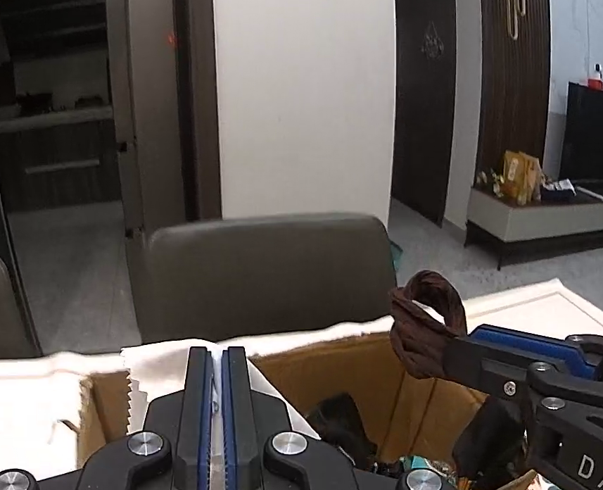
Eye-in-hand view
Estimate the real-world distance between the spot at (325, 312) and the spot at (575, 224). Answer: Estimated: 263.5 centimetres.
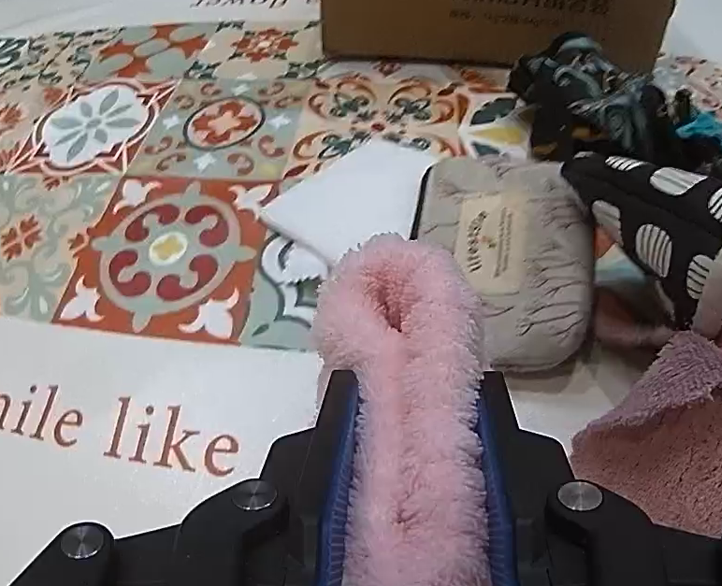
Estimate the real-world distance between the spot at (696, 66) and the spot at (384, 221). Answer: Estimated: 31.9 centimetres.
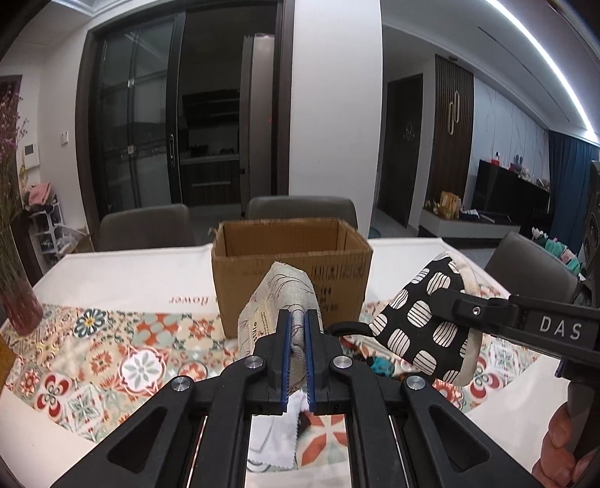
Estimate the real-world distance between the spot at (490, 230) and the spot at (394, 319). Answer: Estimated: 327.7 centimetres.
